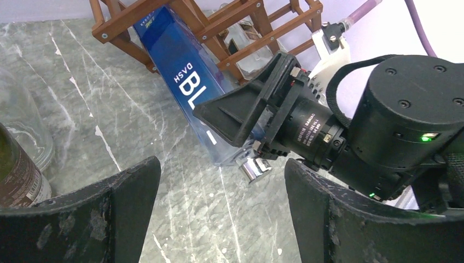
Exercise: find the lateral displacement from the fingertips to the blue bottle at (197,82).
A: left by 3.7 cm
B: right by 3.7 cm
A

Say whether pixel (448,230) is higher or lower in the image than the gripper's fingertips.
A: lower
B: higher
A

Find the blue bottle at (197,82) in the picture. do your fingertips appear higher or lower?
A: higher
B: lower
B

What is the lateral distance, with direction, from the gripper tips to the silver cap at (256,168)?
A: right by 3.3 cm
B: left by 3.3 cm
A

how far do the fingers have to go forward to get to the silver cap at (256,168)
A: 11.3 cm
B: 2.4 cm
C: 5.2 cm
C

